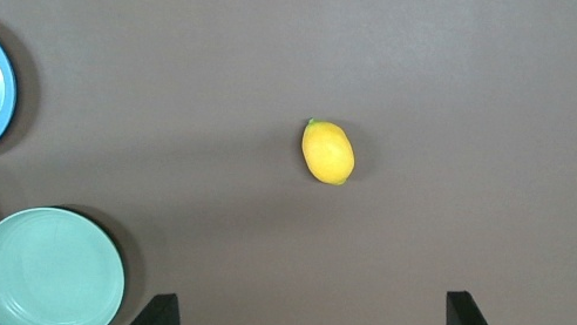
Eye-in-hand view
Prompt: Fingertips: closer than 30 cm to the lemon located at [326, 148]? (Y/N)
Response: N

